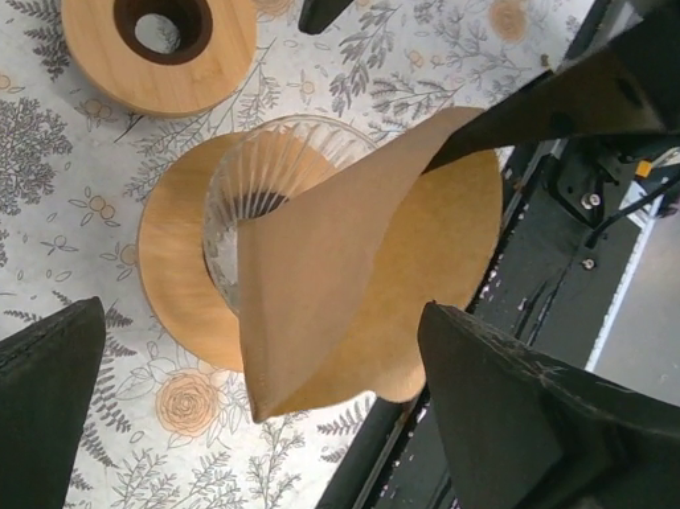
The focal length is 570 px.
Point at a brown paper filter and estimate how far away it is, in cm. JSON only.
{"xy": [373, 246], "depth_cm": 17.0}
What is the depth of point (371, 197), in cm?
18.9
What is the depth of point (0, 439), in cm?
9.2
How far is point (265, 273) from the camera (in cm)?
22.1
